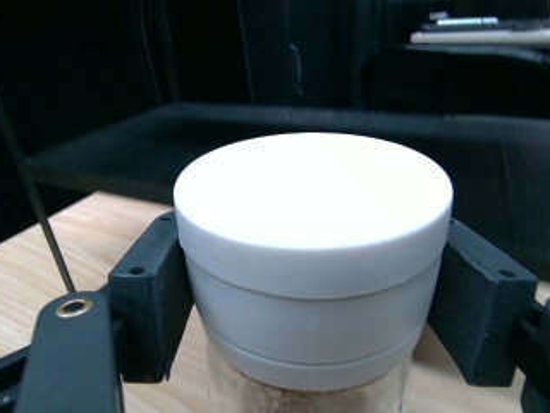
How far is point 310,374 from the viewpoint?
72 millimetres

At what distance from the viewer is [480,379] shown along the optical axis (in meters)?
0.073

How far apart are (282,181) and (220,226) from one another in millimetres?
21

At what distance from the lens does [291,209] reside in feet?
0.229

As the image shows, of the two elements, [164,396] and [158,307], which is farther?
[164,396]

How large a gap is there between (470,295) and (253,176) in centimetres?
5.1

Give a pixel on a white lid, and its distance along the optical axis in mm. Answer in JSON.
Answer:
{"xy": [313, 224], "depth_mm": 65}

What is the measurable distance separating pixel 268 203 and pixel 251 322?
0.022 meters

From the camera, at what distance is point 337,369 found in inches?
2.82

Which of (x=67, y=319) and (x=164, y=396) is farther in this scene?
(x=164, y=396)

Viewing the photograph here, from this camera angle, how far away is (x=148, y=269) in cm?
7.0

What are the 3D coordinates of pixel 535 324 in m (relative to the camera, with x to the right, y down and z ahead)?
(0.049, 0.022, 0.070)

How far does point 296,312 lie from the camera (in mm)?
65

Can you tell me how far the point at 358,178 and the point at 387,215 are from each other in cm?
1.6

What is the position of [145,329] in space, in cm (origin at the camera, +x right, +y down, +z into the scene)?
(-2.5, 2.3, 7.1)

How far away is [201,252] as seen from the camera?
0.068m

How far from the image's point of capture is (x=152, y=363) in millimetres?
73
